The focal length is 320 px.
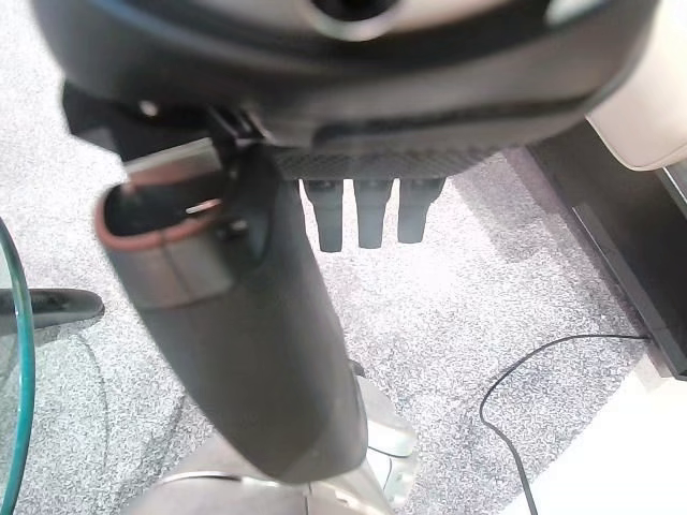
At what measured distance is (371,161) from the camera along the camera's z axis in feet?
0.221

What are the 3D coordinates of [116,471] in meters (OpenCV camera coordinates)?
(-0.373, 0.335, 0.530)

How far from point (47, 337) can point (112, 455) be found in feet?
0.771

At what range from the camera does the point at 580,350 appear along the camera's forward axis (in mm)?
580

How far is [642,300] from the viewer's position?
56.0cm

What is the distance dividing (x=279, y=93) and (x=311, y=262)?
0.104ft

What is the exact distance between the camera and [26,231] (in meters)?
0.598

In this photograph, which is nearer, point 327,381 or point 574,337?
point 327,381

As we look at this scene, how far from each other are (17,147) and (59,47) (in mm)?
865

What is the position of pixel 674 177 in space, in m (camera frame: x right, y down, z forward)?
(0.416, -0.114, 0.400)

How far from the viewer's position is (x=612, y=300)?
59.1cm

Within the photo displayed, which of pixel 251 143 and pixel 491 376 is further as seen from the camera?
pixel 491 376

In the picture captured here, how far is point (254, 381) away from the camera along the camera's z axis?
6.2 centimetres

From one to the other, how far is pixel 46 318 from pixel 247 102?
1.931ft

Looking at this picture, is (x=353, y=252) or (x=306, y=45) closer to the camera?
(x=306, y=45)

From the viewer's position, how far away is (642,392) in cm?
57.3

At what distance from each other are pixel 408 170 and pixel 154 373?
24.68 inches

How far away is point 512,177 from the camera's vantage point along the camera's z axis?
62.6 cm

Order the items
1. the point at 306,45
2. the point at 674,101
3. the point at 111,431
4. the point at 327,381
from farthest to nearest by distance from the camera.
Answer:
the point at 111,431, the point at 674,101, the point at 327,381, the point at 306,45

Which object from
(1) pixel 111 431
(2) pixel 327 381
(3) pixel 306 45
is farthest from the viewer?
(1) pixel 111 431

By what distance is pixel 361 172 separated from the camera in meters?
0.072

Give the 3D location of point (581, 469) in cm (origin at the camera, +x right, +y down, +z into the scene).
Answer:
(41.0, 34.6, 55.4)

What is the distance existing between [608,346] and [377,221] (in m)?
0.671
